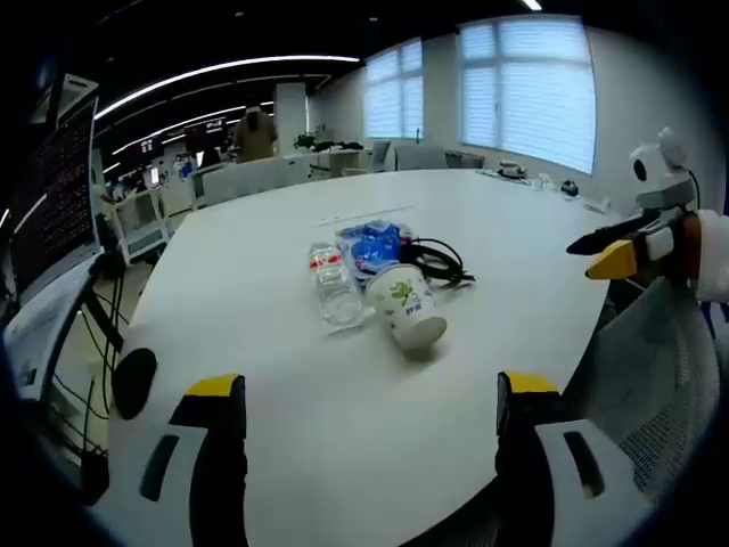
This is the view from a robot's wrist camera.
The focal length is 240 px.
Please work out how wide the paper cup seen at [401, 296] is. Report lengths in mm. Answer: Roughly 60 mm.
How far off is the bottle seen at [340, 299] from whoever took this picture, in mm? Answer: It's 326 mm away.
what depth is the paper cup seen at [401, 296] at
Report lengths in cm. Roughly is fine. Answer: Roughly 24 cm.
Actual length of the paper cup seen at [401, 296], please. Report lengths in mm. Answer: It measures roughly 95 mm.
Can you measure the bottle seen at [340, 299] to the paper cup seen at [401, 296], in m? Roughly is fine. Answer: Around 0.11 m, point to point.
